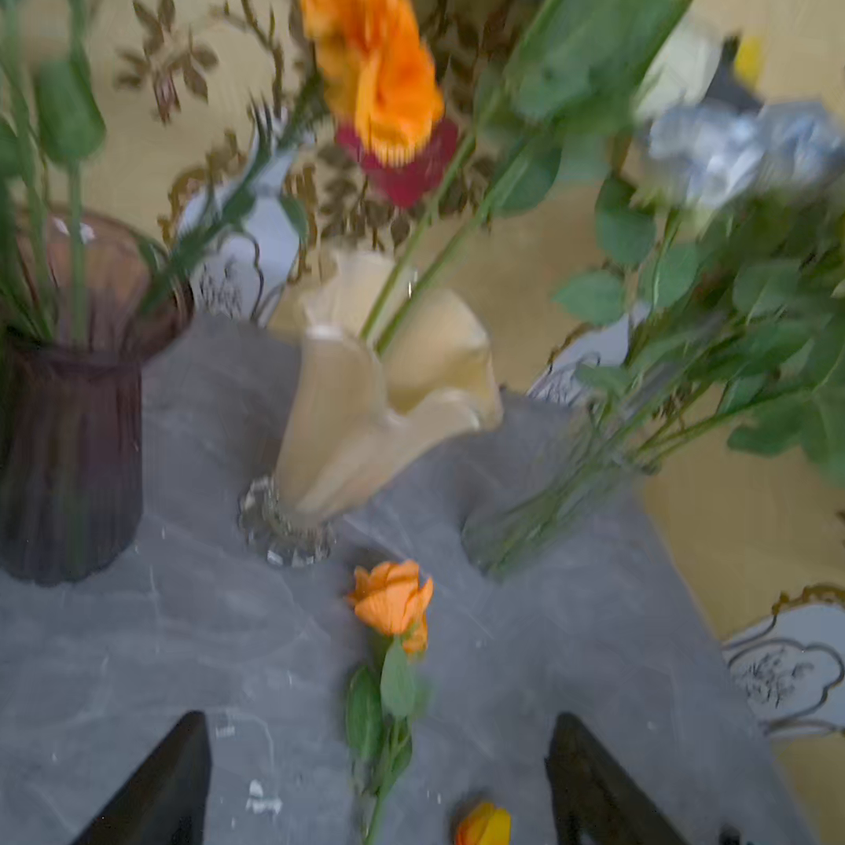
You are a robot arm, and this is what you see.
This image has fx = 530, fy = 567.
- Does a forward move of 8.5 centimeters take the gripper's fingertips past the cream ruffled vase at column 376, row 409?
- No
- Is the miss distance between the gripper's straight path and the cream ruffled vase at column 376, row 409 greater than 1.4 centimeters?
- Yes
